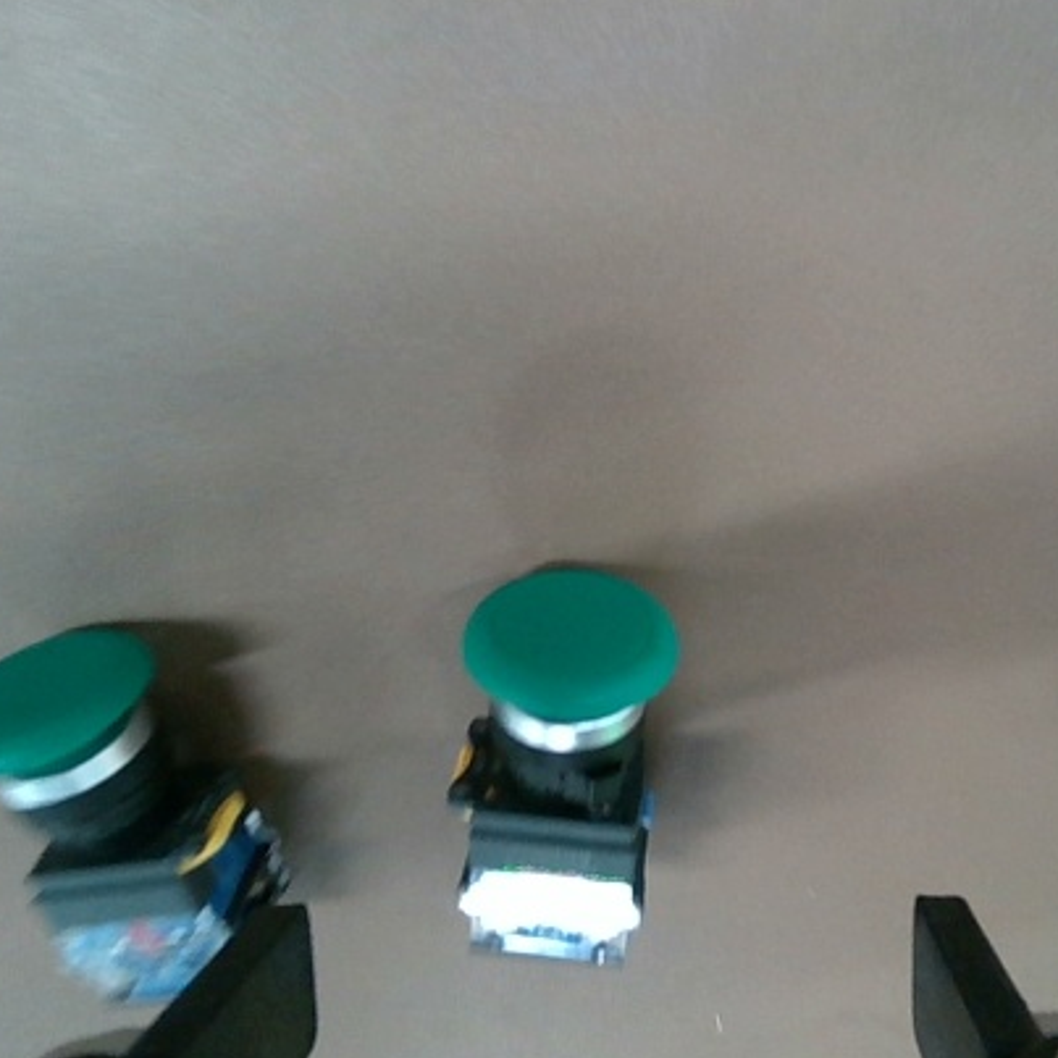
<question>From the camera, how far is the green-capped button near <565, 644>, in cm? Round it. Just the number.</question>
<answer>18</answer>
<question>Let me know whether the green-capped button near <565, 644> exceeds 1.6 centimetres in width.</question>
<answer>Yes</answer>
